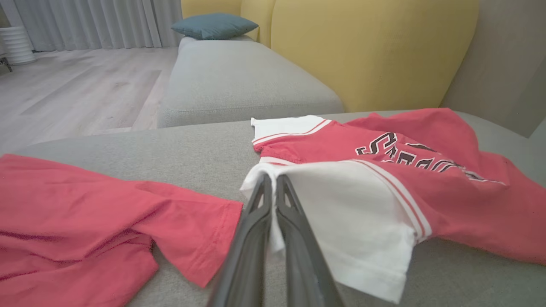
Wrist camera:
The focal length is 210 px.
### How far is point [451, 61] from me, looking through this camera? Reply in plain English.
Point [451, 61] appears at a camera distance of 0.586 m.

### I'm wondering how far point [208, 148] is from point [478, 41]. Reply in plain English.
Point [478, 41] and point [208, 148] are 0.829 m apart.

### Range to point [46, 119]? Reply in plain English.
From the viewpoint of this photo, point [46, 119] is 1.136 m away.

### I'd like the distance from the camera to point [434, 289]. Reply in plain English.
The range from the camera to point [434, 289] is 0.170 m.

